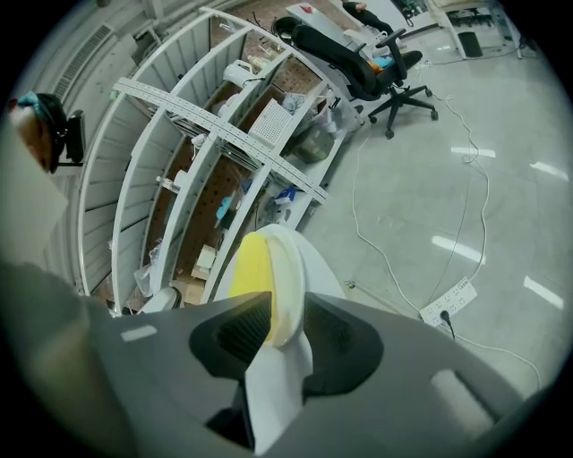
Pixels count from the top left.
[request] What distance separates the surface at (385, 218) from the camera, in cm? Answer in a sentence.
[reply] Looking through the camera, the surface at (385, 218) is about 68.0 cm away.
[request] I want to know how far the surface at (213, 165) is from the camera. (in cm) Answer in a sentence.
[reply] The surface at (213, 165) is at a depth of 122.2 cm.
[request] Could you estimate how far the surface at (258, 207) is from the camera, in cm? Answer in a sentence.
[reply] The distance from the camera to the surface at (258, 207) is 152.1 cm.
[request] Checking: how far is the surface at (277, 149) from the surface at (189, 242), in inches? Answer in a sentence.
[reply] As the crow flies, the surface at (277, 149) to the surface at (189, 242) is 54.5 in.
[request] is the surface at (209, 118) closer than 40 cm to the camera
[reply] no
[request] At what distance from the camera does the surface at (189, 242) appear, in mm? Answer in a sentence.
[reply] The camera sees the surface at (189, 242) at a depth of 1364 mm.
